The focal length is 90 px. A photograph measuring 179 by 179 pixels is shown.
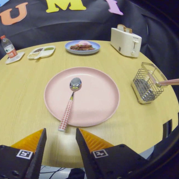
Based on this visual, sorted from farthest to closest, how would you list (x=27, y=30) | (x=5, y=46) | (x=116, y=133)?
(x=27, y=30)
(x=5, y=46)
(x=116, y=133)

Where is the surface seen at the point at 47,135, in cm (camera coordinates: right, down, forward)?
(-8.4, 12.1, 15.5)

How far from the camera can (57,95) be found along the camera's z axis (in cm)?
23.6

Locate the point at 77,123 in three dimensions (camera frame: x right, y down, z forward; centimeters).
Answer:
(-2.2, 8.6, 18.1)

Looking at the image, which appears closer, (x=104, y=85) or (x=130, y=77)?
(x=104, y=85)

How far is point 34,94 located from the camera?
0.233 meters

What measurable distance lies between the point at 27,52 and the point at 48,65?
1.068 ft

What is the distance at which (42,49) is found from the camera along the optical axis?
43.7cm

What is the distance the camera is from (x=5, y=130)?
13.1cm

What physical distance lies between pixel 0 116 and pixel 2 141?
0.330 feet

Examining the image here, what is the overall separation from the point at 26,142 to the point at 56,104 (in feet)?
0.483

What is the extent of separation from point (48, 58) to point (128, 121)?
455 mm

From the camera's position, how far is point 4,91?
0.731 feet

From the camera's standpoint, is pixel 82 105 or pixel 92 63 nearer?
pixel 82 105

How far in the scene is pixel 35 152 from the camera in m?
0.057

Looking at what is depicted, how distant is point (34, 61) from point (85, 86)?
33.3 centimetres

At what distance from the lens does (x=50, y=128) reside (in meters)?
0.170

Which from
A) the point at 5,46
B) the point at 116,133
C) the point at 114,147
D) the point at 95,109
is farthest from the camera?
the point at 5,46

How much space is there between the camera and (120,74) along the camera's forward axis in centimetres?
33.6

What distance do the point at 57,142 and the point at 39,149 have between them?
0.097m

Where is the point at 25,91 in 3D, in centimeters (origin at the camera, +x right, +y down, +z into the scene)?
(-20.8, 0.6, 23.7)

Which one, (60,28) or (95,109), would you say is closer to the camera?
(95,109)

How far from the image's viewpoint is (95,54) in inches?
17.46
